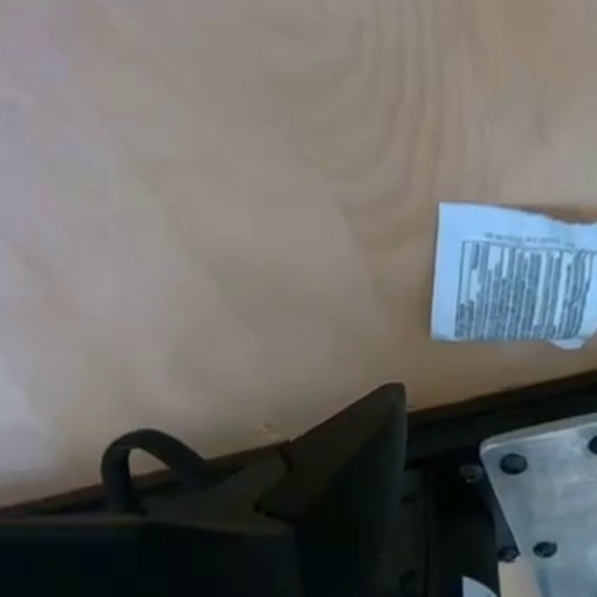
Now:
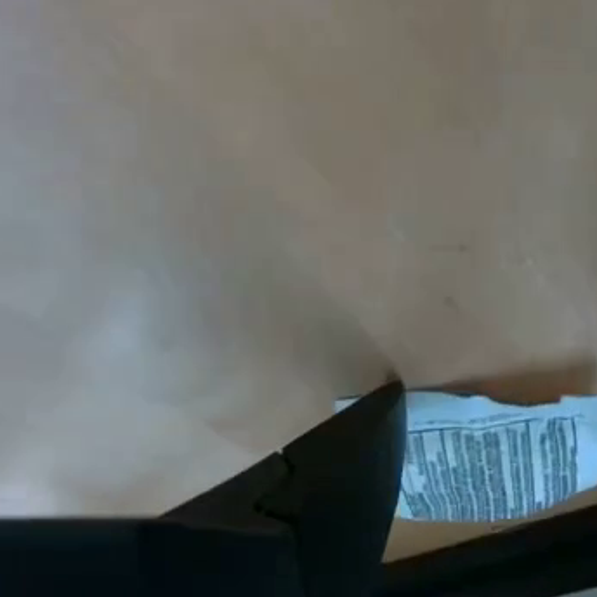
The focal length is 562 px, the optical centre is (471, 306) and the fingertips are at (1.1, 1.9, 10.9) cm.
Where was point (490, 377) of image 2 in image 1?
[547, 203]
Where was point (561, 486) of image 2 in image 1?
[572, 316]
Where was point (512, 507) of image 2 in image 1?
[536, 325]
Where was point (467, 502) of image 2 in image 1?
[503, 317]
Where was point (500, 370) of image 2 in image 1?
[554, 201]
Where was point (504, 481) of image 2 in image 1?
[536, 298]
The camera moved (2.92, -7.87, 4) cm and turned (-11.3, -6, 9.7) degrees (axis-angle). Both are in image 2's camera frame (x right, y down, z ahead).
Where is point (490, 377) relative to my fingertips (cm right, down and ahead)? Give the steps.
In image 1: (547, 203)
Lens distortion: small
Corrected for the turn = (547, 203) rotated by (11.3, 6, -9.7) degrees = (585, 62)
Shift in y = 62 - 377 = -315 px
Pixels from centre = 62 - 306 = -244 px
Depth = (focal length * move down - pixels from centre * move ahead) / shift = (562 * (-7.87) - (-244) * 4) / (-315) = (-4422.94 - (-976)) / (-315) = -3446.94 / (-315) = 10.9 cm
Right of the camera = (x - centre x) * depth / focal length = (490 - 471) * 10.9 / 562 = 0.4 cm
Down from the camera = (y - centre y) * depth / focal length = (377 - 306) * 10.9 / 562 = 1.4 cm
Offset = (right, down, depth) - fingertips = (0.4, 1.4, 10.9) - (1.1, 1.9, 10.9) = (-0.7, -0.5, 0.0) cm
Between the fingers? yes
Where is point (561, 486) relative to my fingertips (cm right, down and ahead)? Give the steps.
In image 1: (572, 316)
Lens distortion: small
Corrected for the turn = (572, 316) rotated by (11.3, 6, -9.7) degrees = (627, 180)
Shift in y = 180 - 486 = -306 px
Pixels from centre = 180 - 306 = -126 px
Depth = (focal length * move down - pixels from centre * move ahead) / shift = (562 * (-7.87) - (-126) * 4) / (-306) = (-4422.94 - (-504)) / (-306) = -3918.94 / (-306) = 12.8 cm
Right of the camera = (x - centre x) * depth / focal length = (561 - 471) * 12.8 / 562 = 2.0 cm
Down from the camera = (y - centre y) * depth / focal length = (486 - 306) * 12.8 / 562 = 4.1 cm
Offset = (right, down, depth) - fingertips = (2.0, 4.1, 12.8) - (1.1, 1.9, 10.9) = (0.9, 2.2, 1.9) cm
Between the fingers? no
